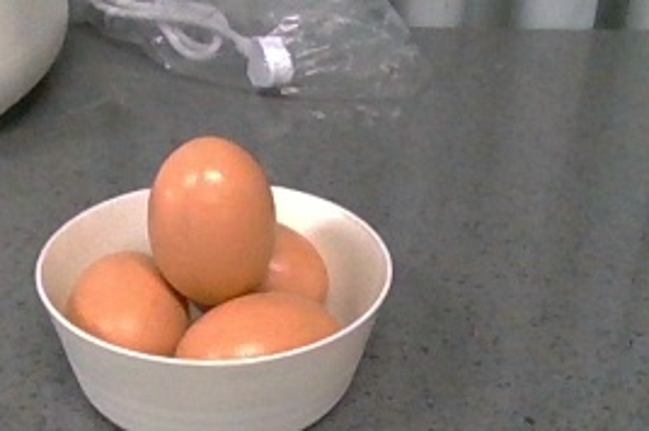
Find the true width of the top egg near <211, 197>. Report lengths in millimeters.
Something like 40 millimeters.
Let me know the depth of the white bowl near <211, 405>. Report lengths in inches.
Estimated at 11.3 inches.
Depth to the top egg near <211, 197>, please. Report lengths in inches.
I'd say 11.9 inches.
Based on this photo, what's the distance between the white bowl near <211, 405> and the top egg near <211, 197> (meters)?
approx 0.065 meters
